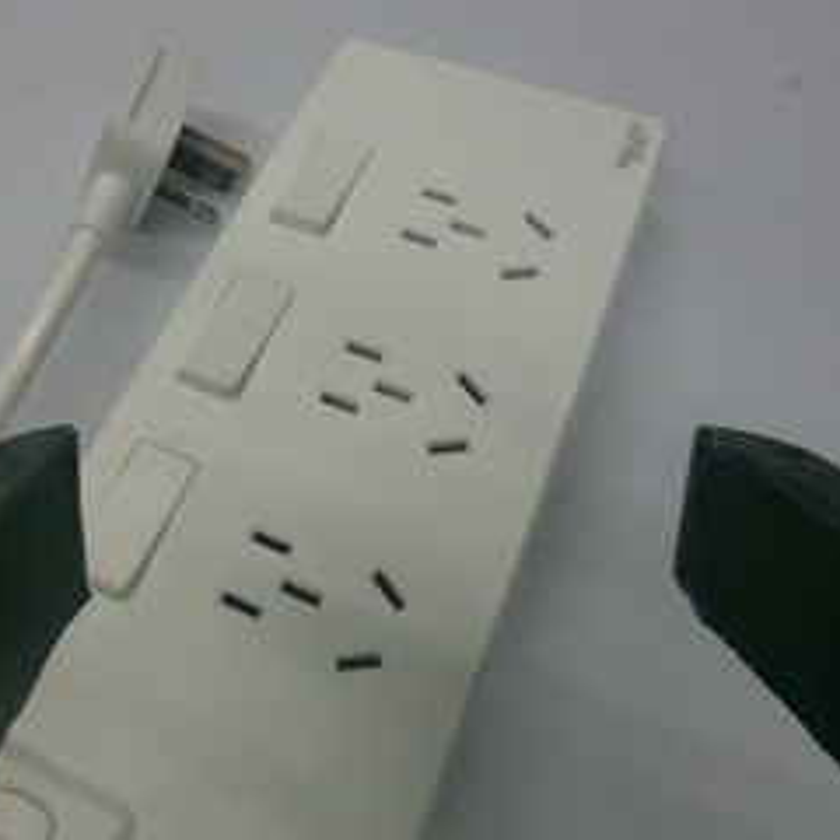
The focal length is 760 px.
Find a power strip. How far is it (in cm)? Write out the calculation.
Pixel: (320, 463)
Edge pixels: (117, 412), (521, 551)
Size in pixels = sqrt((521 - 117)^2 + (551 - 412)^2) = 427 px
Actual size: about 8.3 cm
Distance = focal length * actual size / size in pixels = 760 * 8.3 / 427 = 14.8 cm
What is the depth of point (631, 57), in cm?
22.0
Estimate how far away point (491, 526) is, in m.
0.140
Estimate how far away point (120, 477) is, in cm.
14.8
